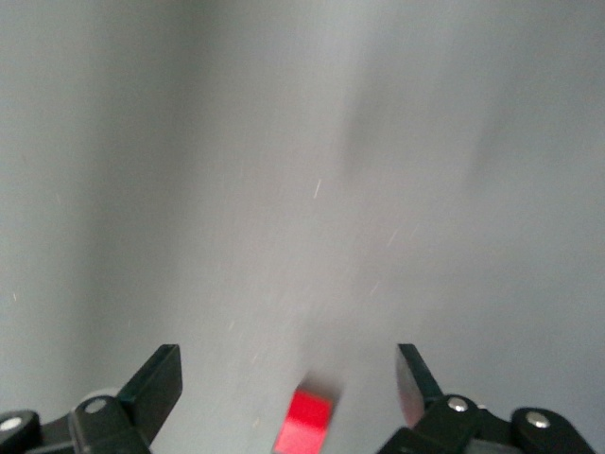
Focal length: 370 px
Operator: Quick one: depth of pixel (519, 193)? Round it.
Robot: 0.27 metres
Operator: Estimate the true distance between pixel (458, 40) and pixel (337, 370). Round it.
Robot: 0.28 metres
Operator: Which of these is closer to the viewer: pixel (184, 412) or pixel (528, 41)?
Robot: Pixel (528, 41)
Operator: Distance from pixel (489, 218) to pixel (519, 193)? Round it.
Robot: 0.03 metres
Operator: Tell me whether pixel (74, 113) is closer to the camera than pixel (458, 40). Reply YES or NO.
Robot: NO
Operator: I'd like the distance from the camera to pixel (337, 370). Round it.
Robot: 0.32 metres
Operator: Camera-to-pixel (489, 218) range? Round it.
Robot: 0.27 metres
